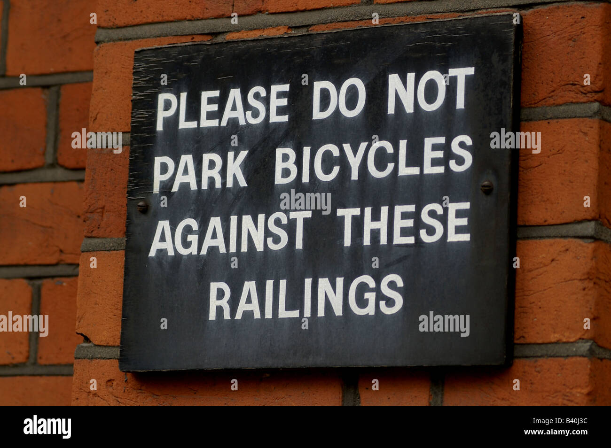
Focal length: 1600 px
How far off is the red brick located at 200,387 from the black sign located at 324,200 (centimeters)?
14.8
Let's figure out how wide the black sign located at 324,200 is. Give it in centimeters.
26.6
